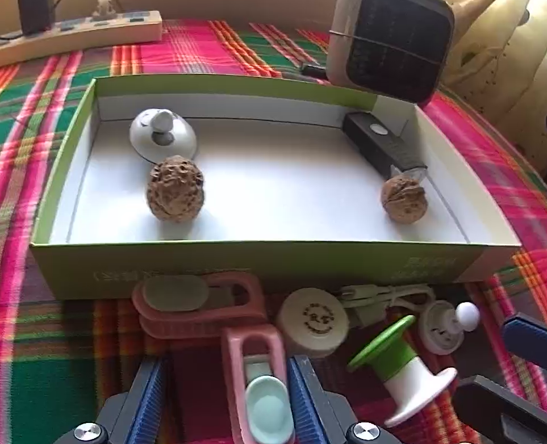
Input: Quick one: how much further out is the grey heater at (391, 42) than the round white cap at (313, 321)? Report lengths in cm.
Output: 15.3 cm
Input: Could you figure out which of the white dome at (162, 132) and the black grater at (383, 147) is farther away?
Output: The black grater
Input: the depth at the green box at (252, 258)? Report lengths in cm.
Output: 12.4 cm
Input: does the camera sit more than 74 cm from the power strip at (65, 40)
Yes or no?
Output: No
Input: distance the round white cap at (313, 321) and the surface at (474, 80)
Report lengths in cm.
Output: 76.7 cm
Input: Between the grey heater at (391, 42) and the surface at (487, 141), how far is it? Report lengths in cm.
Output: 18.9 cm
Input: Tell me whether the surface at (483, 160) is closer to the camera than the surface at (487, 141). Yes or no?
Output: Yes
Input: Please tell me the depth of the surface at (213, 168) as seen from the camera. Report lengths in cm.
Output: 19.6 cm
